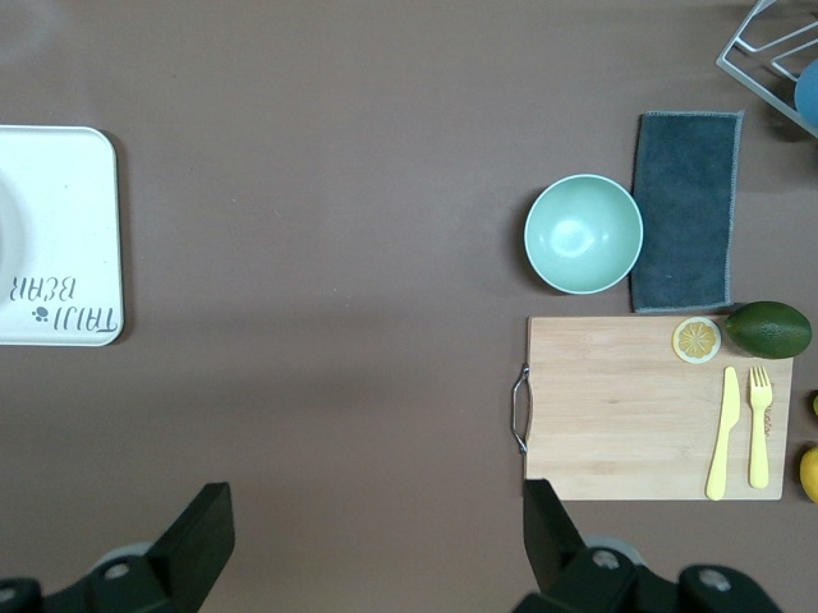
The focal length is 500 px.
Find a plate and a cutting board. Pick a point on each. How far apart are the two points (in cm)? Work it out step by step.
Plate: pixel (60, 271), depth ≈ 60.2 cm
Cutting board: pixel (623, 420), depth ≈ 61.5 cm
Offset across the image ≈ 72.0 cm
Depth offset = 61.5 - 60.2 = 1.3 cm
Total distance = sqrt(offset across the image^2 + depth offset^2) = sqrt(72.0^2 + 1.3^2) = 72.0 cm
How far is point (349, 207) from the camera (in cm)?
59.5
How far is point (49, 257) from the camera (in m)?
0.60
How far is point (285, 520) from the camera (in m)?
0.64
